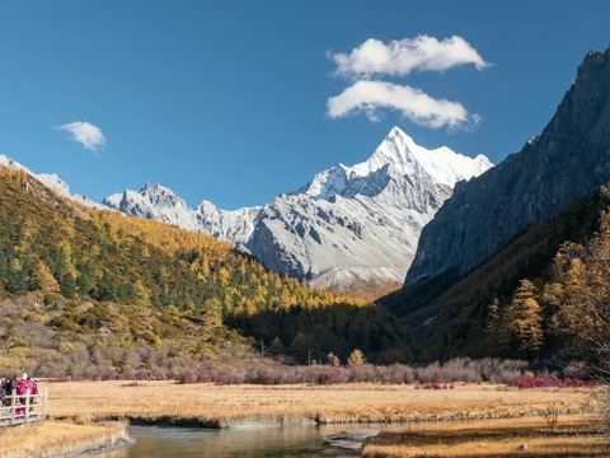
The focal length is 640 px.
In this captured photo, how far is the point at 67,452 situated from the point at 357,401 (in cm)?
4030

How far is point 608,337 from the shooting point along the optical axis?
77.6ft

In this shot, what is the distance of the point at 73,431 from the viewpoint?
4579 centimetres

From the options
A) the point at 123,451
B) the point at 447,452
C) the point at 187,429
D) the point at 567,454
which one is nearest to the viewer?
the point at 567,454

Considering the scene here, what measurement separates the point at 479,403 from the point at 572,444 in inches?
1396

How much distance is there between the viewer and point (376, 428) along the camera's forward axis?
55984 millimetres

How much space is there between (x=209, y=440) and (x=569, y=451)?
28675mm

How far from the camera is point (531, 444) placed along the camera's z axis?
32.3 meters

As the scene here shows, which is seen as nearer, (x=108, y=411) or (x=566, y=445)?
(x=566, y=445)

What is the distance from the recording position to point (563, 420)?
48.1 metres

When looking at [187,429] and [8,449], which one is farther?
[187,429]

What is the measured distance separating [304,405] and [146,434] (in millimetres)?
22116

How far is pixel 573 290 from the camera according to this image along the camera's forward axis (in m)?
37.9

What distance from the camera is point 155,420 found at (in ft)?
211

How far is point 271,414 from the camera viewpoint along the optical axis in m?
63.5

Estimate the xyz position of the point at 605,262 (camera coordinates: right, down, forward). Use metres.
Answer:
(12.43, 1.39, 26.15)

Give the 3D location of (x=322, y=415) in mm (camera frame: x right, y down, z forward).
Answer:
(1703, 18317, 63103)

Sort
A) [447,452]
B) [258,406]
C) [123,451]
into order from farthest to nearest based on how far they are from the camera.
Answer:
[258,406] > [123,451] > [447,452]

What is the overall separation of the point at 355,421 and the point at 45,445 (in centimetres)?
3032

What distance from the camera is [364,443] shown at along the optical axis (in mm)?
42739

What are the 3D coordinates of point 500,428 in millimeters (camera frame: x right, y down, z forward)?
(13743, 14007, 44771)

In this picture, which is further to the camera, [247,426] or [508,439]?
[247,426]

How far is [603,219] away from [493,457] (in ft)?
51.2
